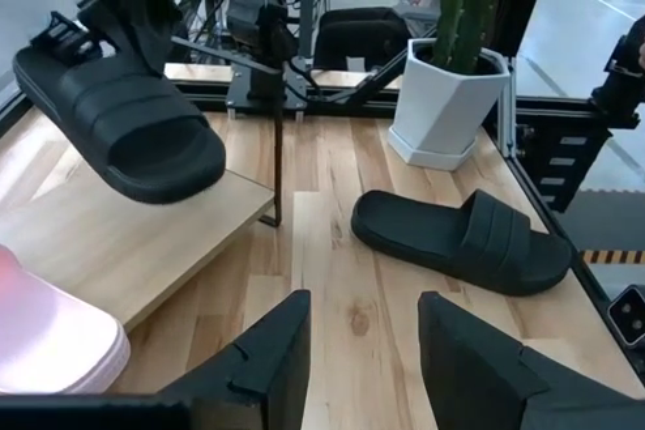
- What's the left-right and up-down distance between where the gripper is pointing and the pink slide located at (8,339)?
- Left: 22.9cm / down: 10.4cm.
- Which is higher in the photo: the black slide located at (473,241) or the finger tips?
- The black slide located at (473,241).
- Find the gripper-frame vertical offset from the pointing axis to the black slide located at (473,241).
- Down: 9.5cm.
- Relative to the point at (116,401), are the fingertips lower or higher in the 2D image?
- Higher.
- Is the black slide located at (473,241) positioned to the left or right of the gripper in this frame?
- Right.
